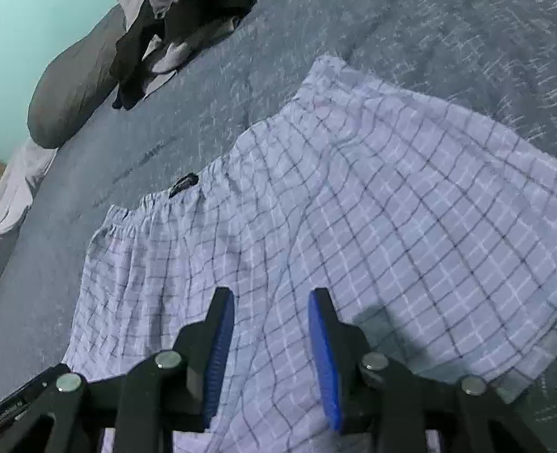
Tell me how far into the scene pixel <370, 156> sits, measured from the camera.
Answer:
0.177 metres
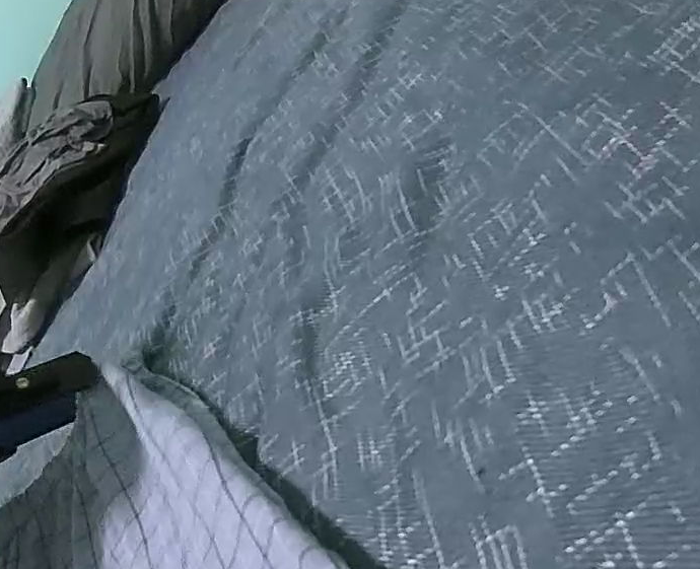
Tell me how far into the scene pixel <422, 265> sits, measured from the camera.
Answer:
0.183 metres
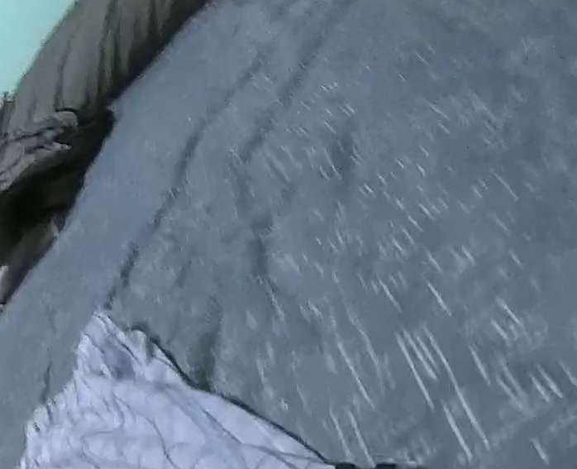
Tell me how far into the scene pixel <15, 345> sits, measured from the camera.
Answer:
0.471 metres
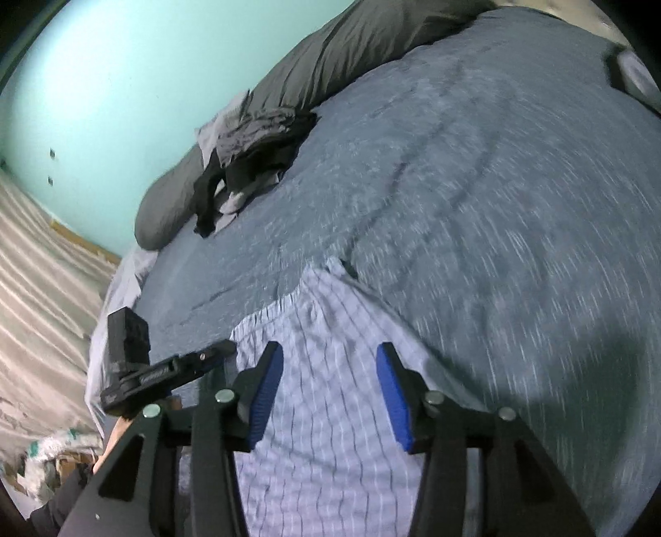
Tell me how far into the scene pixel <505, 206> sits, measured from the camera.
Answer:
0.166 metres
